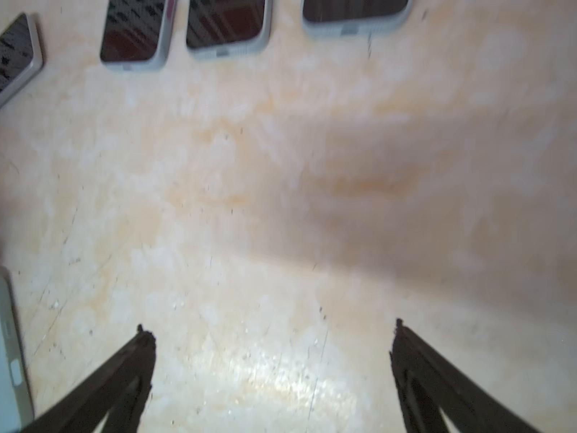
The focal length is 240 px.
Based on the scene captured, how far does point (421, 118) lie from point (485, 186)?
53mm

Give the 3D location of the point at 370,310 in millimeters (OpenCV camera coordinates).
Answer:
(52, 57, 161)

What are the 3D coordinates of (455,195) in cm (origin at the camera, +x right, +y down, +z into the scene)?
(10.1, -1.2, 15.5)

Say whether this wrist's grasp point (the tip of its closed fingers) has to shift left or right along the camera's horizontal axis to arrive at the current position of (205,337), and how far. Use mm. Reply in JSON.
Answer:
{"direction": "left", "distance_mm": 58}

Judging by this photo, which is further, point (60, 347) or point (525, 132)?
point (60, 347)

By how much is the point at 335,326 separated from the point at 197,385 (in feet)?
0.381

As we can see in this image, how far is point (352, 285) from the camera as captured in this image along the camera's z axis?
0.539 ft

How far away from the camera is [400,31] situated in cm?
16.8

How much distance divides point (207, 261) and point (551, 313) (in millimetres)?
211

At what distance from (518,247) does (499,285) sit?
22mm

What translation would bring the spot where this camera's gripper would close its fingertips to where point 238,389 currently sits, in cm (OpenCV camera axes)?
(-3.0, 7.0, 8.2)

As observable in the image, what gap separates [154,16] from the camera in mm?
207

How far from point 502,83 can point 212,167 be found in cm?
19.8

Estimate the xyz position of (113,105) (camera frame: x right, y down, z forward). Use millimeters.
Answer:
(-171, -101, 223)

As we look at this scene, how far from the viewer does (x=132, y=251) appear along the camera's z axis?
0.676 ft

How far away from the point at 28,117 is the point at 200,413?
33.9 centimetres

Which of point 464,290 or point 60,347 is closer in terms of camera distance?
point 464,290

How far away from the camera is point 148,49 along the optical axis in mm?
206

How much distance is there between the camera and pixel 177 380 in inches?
7.42

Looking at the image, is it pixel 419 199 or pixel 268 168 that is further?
pixel 268 168

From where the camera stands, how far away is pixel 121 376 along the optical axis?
0.072 meters

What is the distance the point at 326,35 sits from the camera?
0.179m

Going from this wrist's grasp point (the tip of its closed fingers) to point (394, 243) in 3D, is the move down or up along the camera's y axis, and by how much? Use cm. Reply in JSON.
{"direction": "up", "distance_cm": 3.3}

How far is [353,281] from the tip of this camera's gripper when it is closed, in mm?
85

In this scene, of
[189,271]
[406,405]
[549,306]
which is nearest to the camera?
[406,405]

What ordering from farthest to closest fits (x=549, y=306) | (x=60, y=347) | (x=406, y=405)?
(x=60, y=347), (x=549, y=306), (x=406, y=405)

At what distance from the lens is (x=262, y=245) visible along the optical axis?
0.180m
